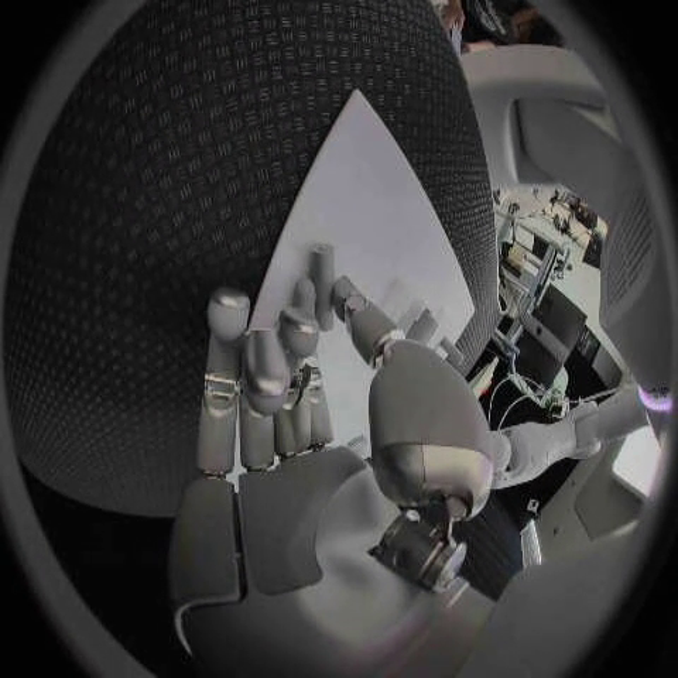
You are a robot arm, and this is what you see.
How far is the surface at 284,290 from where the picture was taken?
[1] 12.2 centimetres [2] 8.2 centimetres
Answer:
1
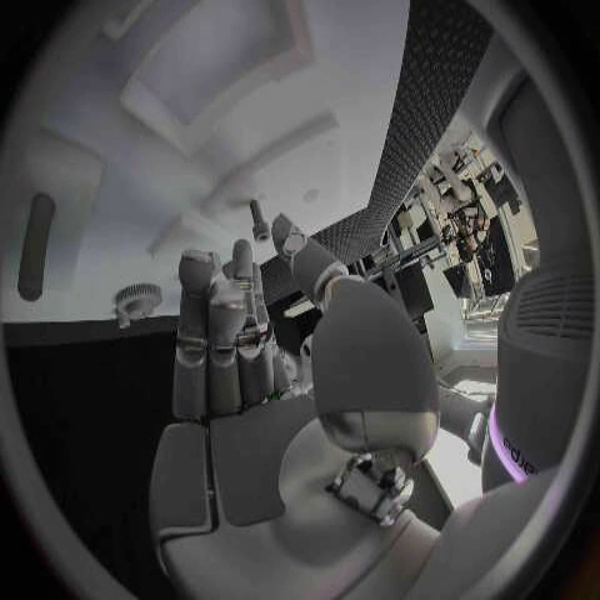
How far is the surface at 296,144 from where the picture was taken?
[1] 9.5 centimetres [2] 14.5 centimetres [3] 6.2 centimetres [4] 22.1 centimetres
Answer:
1
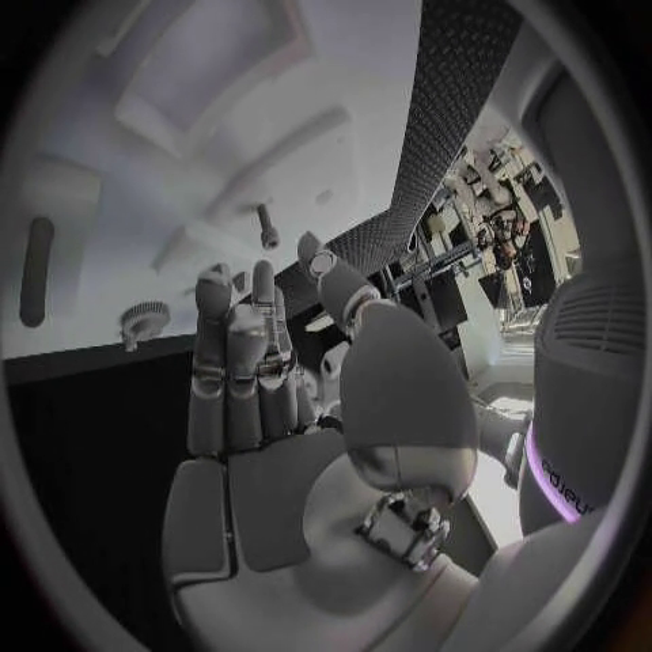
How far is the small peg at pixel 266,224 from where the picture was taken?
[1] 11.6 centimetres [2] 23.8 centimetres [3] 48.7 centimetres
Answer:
1
